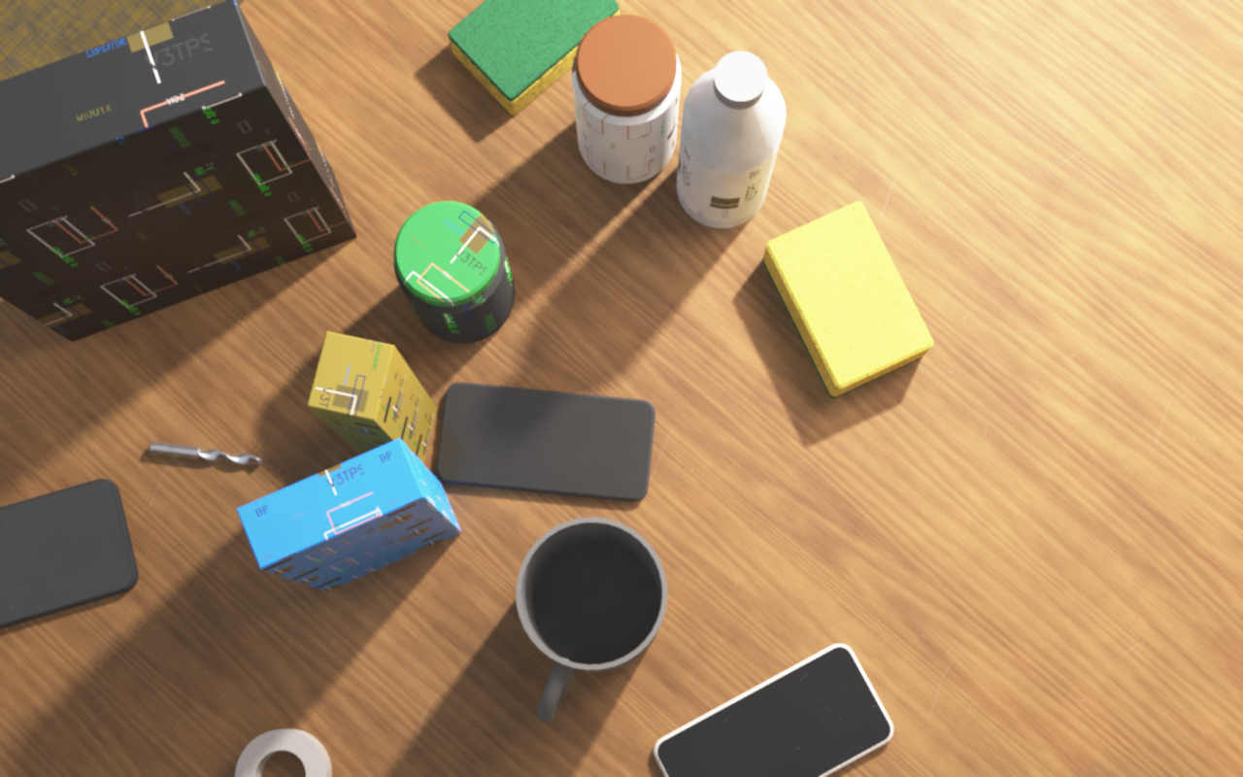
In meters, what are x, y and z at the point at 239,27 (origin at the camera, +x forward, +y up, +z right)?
(0.814, 0.187, -0.198)

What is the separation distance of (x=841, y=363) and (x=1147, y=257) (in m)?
0.234

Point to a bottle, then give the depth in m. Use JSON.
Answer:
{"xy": [729, 142], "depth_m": 0.930}

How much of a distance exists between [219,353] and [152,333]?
0.158 ft

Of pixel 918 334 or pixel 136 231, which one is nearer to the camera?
pixel 136 231

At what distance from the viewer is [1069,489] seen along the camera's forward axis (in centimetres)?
104.1

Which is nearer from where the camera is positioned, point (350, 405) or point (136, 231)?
point (350, 405)

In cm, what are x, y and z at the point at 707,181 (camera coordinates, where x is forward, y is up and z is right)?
(98.8, 13.0, 5.4)

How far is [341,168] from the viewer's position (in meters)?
1.087

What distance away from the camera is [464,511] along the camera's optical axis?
3.414ft

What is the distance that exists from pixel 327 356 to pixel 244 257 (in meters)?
0.205

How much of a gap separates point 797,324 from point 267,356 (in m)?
0.358

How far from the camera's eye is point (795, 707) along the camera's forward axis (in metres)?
1.007

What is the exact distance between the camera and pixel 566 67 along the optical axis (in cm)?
109.1

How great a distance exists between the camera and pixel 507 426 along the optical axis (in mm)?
1043

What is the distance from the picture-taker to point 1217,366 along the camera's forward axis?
41.56 inches

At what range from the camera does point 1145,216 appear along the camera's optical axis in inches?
42.36

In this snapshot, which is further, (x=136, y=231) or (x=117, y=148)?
(x=136, y=231)

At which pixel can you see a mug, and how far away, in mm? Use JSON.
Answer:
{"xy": [589, 600], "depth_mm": 1025}
